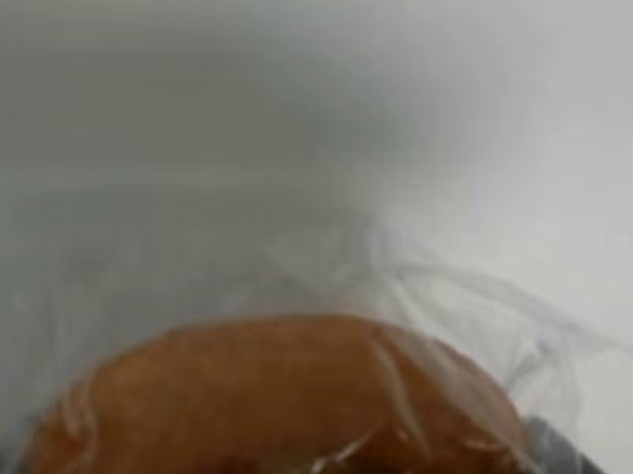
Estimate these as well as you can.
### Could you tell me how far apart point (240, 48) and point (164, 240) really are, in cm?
3.2 centimetres

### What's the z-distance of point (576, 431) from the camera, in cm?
16.7 centimetres

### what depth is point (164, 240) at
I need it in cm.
14.8 centimetres

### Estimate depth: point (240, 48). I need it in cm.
14.1 centimetres

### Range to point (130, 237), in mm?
147 millimetres

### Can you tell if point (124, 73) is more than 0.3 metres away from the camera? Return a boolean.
False

